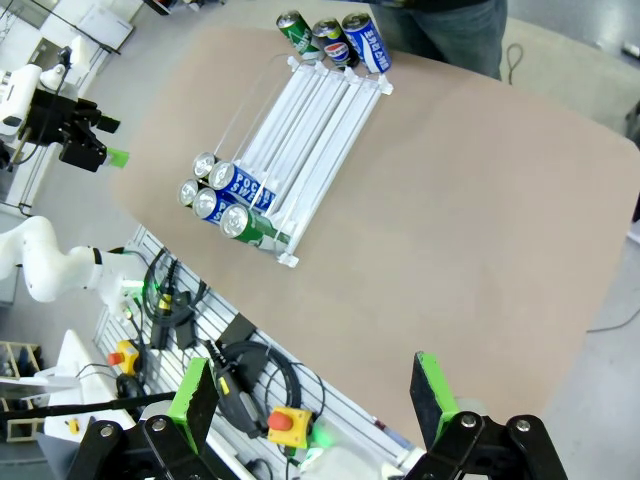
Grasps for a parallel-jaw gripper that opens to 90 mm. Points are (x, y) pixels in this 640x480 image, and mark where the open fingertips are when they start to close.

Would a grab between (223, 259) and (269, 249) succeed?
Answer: No

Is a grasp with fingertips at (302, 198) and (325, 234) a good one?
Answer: No

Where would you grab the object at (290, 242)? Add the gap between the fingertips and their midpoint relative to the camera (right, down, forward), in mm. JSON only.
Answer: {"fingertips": [[235, 248], [260, 206]], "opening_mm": 76, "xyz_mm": [-112, -33, 551]}

